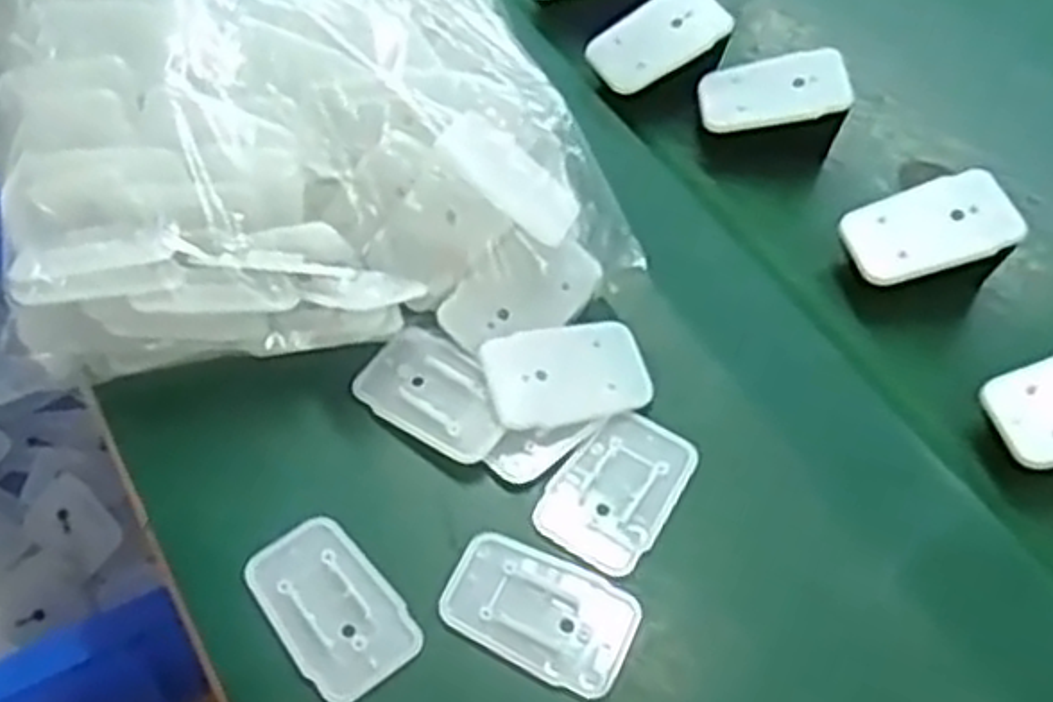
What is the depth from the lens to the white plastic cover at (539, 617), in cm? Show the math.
Opposite edges: (454, 568), (628, 654)
Real span across the view ≈ 7.5 cm
Apparent span = √((628 − 454)² + (654 − 568)²) = 194 px
Focal length ≈ 1120 px
Distance from the camera = focal length × real span ÷ apparent span = 1120 × 7.5 ÷ 194 = 43.3 cm
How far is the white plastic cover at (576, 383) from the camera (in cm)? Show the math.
Opposite edges: (487, 390), (645, 363)
Real span across the view ≈ 6.8 cm
Apparent span = √((645 − 487)² + (390 − 363)²) = 160 px
Distance from the camera = focal length × real span ÷ apparent span = 1120 × 6.8 ÷ 160 = 47.6 cm
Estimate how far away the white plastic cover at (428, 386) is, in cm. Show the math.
Opposite edges: (378, 351), (500, 440)
Real span across the view ≈ 6.6 cm
Apparent span = √((500 − 378)² + (440 − 351)²) = 151 px
Distance from the camera = focal length × real span ÷ apparent span = 1120 × 6.6 ÷ 151 = 49.0 cm
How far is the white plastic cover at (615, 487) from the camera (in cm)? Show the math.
Opposite edges: (653, 421), (572, 555)
Real span across the view ≈ 6.4 cm
Apparent span = √((653 − 572)² + (555 − 421)²) = 157 px
Distance from the camera = focal length × real span ÷ apparent span = 1120 × 6.4 ÷ 157 = 45.7 cm
